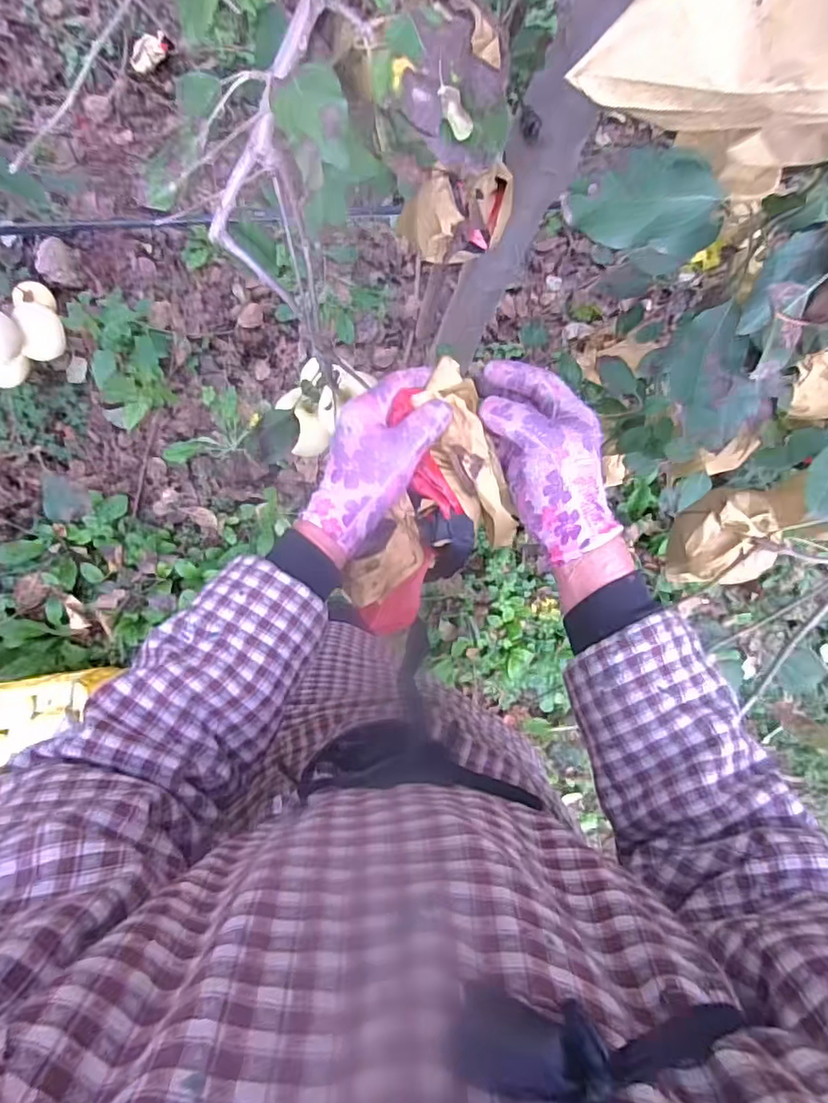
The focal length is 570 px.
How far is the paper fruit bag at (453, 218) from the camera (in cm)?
52.9
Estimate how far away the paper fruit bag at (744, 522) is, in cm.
53.4
